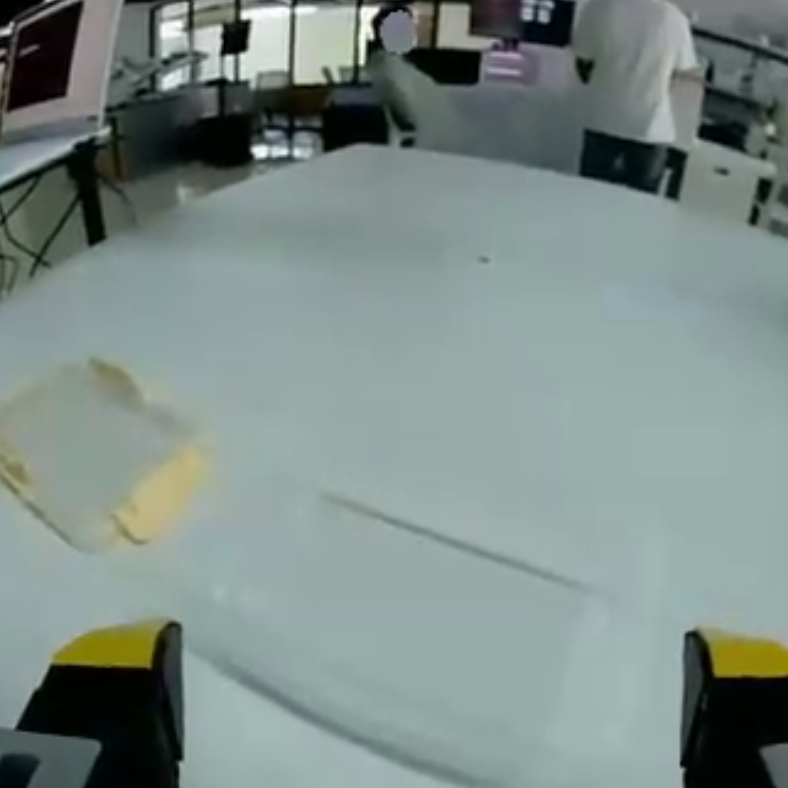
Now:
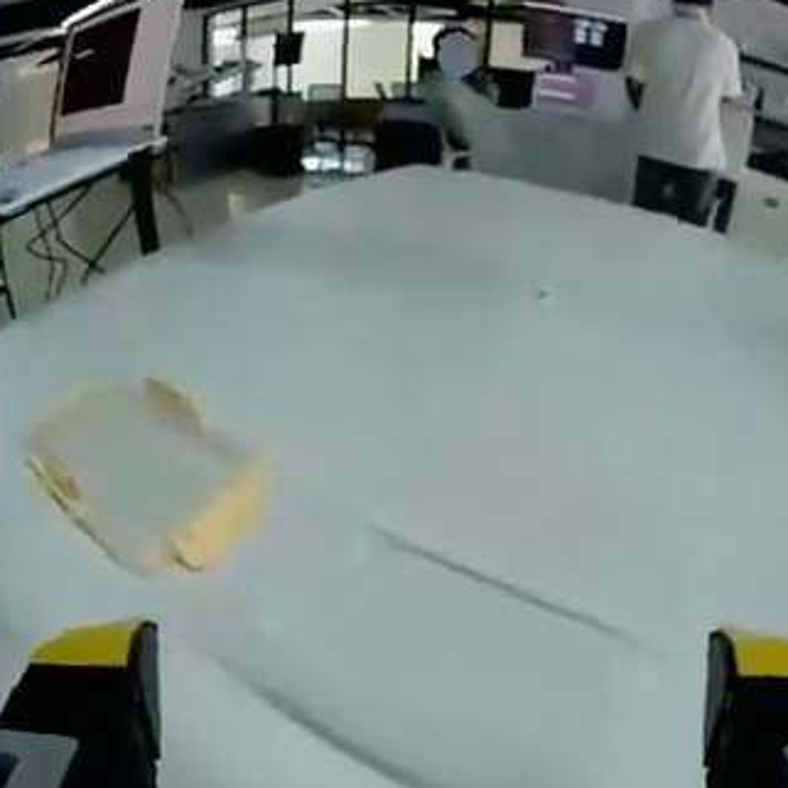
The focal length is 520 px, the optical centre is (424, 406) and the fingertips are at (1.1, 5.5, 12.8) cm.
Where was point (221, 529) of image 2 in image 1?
[165, 500]
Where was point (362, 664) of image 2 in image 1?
[317, 629]
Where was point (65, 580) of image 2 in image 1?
[17, 564]
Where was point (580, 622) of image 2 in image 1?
[542, 577]
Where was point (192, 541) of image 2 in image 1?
[136, 514]
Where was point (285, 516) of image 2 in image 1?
[231, 485]
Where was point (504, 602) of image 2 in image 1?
[460, 560]
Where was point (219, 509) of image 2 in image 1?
[163, 481]
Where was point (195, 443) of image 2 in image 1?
[140, 419]
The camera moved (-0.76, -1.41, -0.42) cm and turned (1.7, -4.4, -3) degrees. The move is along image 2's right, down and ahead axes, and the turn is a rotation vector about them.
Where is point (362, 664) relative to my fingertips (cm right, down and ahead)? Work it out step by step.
In image 1: (317, 629)
Lens distortion: too large to triangulate
Depth ≈ 20.8 cm
Right of the camera ≈ -2.7 cm
Down from the camera ≈ 11.4 cm
Offset = (right, down, depth) - fingertips = (-2.7, 11.4, 20.8) - (1.1, 5.5, 12.8) = (-3.8, 5.9, 8.0) cm
Between the fingers? no
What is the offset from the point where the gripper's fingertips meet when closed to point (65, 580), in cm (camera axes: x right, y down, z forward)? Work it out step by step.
In image 1: (17, 564)
Lens distortion: too large to triangulate
Depth ≈ 22.0 cm
Right of the camera ≈ -19.4 cm
Down from the camera ≈ 9.4 cm
Offset = (right, down, depth) - fingertips = (-19.4, 9.4, 22.0) - (1.1, 5.5, 12.8) = (-20.5, 3.9, 9.2) cm
Between the fingers? no
